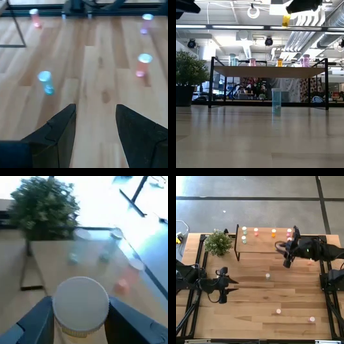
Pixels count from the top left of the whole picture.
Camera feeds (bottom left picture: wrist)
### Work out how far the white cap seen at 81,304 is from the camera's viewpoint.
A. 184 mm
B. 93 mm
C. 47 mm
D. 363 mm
B.

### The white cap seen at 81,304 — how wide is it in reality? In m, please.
0.026 m

